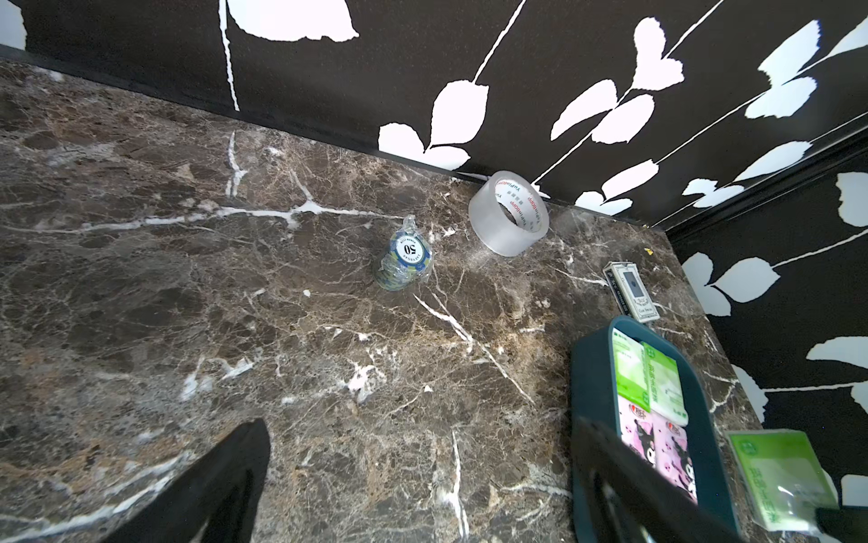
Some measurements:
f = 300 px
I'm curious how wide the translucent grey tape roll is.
About 9.1 centimeters across.
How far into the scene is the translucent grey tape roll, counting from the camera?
Its depth is about 42.7 centimeters.
